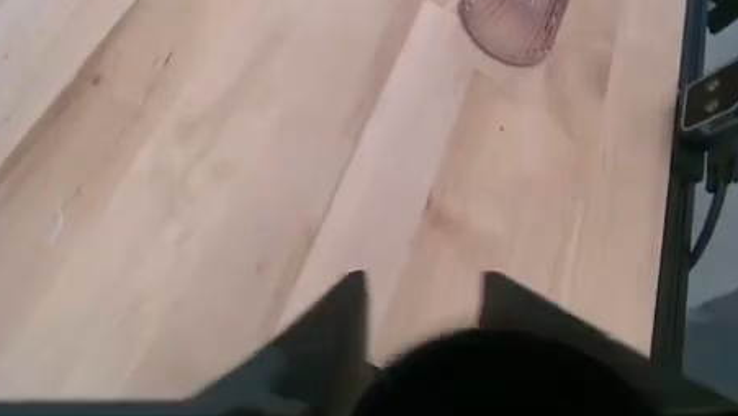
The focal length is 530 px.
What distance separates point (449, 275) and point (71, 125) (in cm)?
19.7

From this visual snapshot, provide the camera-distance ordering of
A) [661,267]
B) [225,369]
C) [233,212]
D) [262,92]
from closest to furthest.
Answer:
1. [225,369]
2. [233,212]
3. [262,92]
4. [661,267]

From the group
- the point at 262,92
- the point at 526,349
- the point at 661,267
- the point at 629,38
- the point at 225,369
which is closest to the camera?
the point at 526,349

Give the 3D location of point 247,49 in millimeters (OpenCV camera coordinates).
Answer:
(-66, -86, 289)

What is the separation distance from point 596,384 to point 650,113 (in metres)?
0.358

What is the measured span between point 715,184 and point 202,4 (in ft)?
1.069

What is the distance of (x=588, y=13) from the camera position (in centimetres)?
38.3

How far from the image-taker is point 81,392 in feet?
0.693

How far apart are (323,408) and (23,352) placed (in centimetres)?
20.1

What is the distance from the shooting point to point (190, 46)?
0.280m

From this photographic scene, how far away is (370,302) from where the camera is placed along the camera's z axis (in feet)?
0.849

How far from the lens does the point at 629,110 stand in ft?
1.180

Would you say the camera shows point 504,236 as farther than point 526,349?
Yes

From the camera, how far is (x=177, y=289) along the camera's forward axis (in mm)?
235

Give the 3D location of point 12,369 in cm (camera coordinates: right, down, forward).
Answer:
(-13.9, 6.3, 20.8)

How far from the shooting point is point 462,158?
305mm

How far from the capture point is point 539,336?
0.076m

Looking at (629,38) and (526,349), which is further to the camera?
(629,38)

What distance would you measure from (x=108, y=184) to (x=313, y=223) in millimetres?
95

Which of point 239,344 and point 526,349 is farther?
point 239,344

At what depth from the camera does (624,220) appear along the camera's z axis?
324mm

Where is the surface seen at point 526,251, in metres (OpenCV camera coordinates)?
(0.088, 0.024, 0.295)

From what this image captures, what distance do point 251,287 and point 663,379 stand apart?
20.3 centimetres
